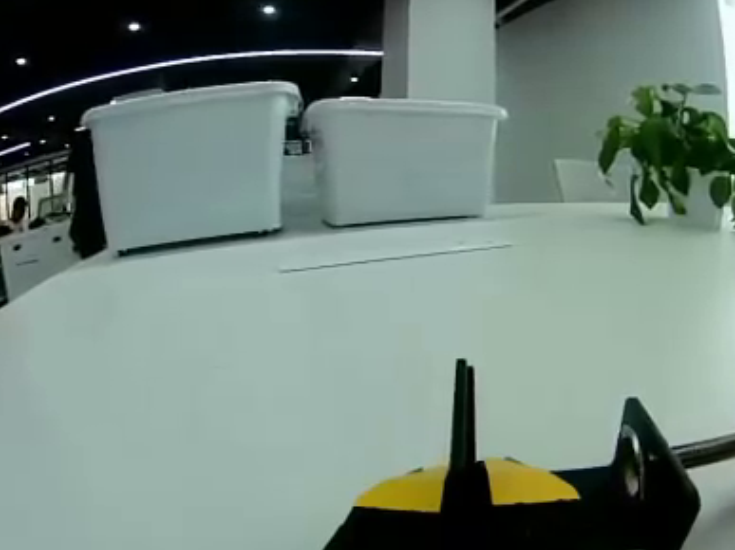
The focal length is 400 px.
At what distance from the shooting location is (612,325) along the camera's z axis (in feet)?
0.75

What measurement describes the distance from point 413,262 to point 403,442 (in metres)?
0.31

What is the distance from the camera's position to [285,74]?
5058mm

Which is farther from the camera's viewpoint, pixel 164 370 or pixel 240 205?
pixel 240 205

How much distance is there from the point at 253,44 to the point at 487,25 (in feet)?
10.13

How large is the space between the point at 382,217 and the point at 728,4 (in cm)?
266.4

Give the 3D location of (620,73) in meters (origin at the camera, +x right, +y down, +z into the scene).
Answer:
(1.837, -1.590, 2.315)

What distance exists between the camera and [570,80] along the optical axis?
2.89m

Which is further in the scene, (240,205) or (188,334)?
(240,205)

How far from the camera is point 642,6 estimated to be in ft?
6.29

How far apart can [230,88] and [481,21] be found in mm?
2888

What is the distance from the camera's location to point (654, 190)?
0.68 metres

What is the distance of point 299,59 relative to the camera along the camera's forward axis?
490.6 cm

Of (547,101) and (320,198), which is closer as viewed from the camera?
(320,198)

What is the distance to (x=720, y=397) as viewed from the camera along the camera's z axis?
0.12 m

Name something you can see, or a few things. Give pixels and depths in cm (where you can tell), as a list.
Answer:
- counter (230, 378): 21.2 cm
- clamp (608, 482)

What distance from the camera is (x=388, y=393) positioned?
0.19 metres

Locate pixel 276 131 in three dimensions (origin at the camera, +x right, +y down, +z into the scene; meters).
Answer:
(-0.173, -0.251, 0.674)
